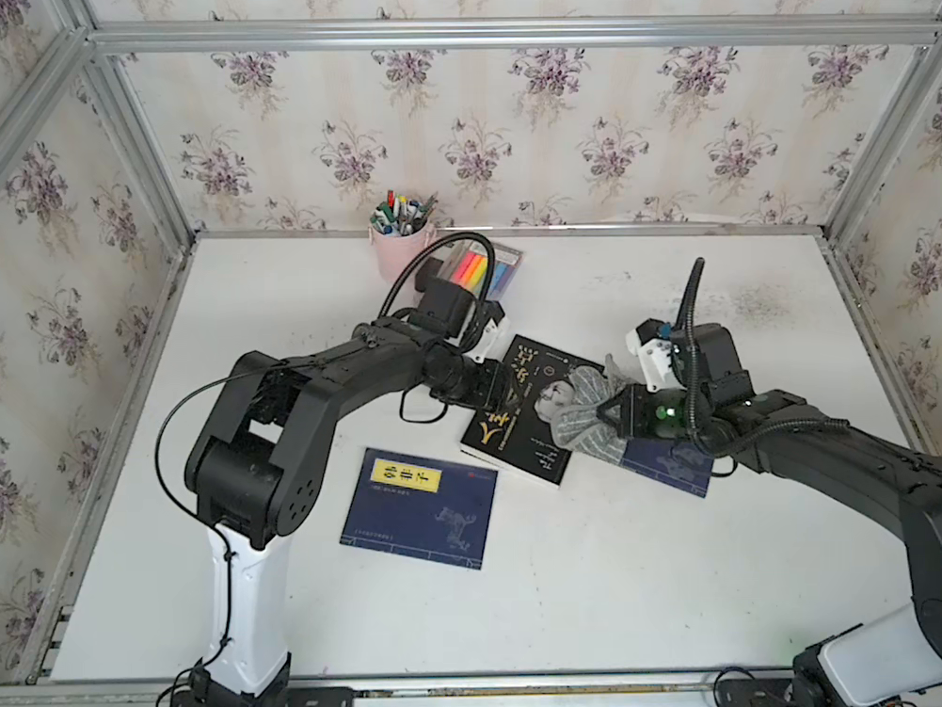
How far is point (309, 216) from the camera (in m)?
1.254
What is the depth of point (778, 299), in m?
1.148
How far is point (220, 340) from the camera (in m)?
1.085
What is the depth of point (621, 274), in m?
1.181
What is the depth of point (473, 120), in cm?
113.0
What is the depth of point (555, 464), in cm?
93.6
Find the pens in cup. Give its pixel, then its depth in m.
(397, 216), 1.123 m
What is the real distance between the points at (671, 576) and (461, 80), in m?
0.770
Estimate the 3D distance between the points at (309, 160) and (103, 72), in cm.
31.7
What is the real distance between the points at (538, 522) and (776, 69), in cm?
76.9
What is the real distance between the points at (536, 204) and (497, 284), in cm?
19.9
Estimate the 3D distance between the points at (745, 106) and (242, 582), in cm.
98.1
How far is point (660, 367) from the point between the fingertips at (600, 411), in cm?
11.1
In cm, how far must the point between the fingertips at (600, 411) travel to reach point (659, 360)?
11.5
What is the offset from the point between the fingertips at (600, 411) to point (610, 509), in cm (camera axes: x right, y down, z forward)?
1.2, 13.0, -0.1
